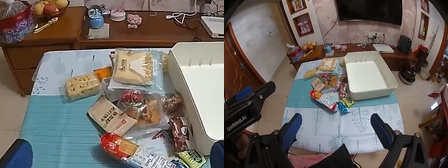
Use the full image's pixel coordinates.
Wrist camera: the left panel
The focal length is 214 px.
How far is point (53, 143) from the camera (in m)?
0.45
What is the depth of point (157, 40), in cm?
125.9
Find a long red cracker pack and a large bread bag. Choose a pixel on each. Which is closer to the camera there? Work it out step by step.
Long red cracker pack: at (136, 158), depth ≈ 37.8 cm
Large bread bag: at (132, 68), depth ≈ 51.4 cm
Compare the depths: 37.8 < 51.4
Closer: long red cracker pack
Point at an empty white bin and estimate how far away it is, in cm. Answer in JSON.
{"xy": [223, 96], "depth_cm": 55.1}
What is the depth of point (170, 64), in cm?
57.2
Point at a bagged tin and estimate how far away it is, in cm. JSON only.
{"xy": [12, 19], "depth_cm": 97.2}
